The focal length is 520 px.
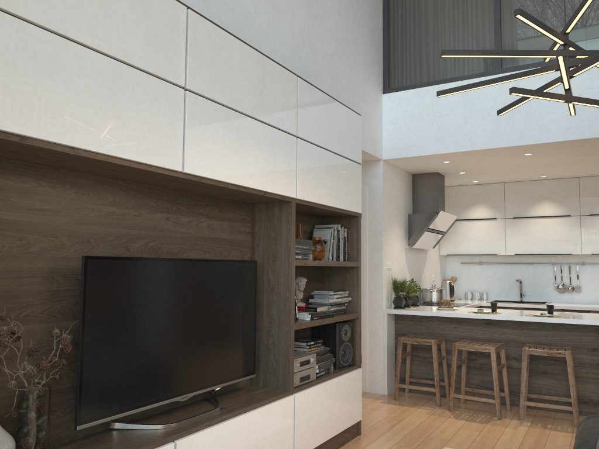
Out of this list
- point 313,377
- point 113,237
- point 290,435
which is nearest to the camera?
point 113,237

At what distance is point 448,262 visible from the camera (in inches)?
290

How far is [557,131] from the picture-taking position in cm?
460

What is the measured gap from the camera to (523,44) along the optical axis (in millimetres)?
4843

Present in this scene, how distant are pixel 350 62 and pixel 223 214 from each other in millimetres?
2422

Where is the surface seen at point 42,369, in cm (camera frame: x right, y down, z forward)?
(-95, 54, 192)

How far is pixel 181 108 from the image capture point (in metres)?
2.36

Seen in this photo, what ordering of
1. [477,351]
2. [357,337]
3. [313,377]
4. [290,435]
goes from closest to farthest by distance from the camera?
[290,435] → [313,377] → [357,337] → [477,351]

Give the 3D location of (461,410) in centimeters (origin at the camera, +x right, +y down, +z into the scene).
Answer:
(146, 167, 465)

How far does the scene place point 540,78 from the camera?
185 inches

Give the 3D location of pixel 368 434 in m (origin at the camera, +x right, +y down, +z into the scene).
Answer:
(0.53, 1.61, 3.97)

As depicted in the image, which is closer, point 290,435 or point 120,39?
point 120,39

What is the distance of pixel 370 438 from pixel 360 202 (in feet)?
5.83

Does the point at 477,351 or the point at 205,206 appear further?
the point at 477,351

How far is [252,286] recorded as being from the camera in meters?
3.11

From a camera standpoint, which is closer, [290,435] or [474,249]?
[290,435]

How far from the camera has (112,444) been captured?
2.16 metres

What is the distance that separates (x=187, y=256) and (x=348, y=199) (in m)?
1.47

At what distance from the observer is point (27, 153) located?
1886 mm

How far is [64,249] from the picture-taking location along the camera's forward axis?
2.19 m

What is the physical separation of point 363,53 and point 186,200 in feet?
9.84

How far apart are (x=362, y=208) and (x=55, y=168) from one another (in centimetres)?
372

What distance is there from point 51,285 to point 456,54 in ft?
6.47
